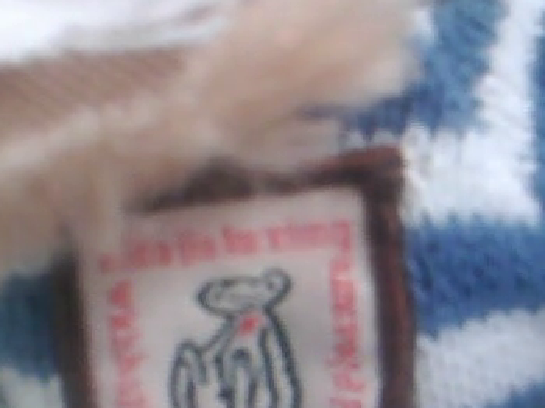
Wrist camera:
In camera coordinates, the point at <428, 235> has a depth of 6.2 centimetres.
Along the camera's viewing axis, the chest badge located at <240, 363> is 6.2 centimetres out.
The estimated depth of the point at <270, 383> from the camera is 6.1 centimetres.
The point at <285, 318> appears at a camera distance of 6.2 centimetres.
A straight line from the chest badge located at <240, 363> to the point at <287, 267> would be 0.9 centimetres long.
